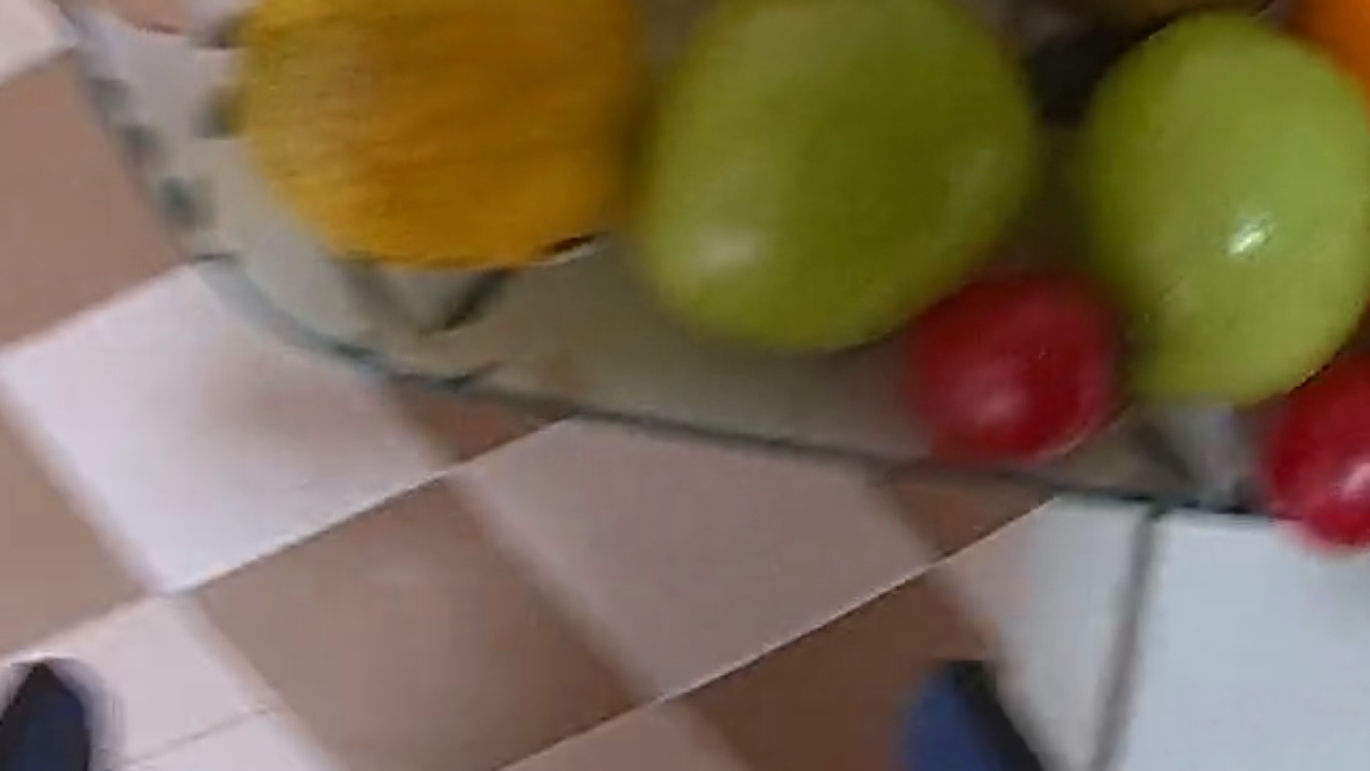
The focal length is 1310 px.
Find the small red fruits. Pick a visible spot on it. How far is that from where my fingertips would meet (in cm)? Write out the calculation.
Where the fingertips would meet: pixel (494, 666), depth ~ 13.1 cm
Small red fruits: pixel (1009, 366), depth ~ 16.9 cm
Ahead = object depth - fingertip depth = 16.9 - 13.1 = 3.8 cm
Right of the fingertips ~ 7.1 cm
Down from the fingertips ~ -2.9 cm
Straight-line distance = sqrt(ahead**2 + right**2 + down**2) = sqrt(3.8**2 + 7.1**2 + (-2.9)**2) = 8.6 cm
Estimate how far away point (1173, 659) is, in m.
0.205
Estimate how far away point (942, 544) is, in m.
0.208
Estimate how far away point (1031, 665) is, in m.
0.205
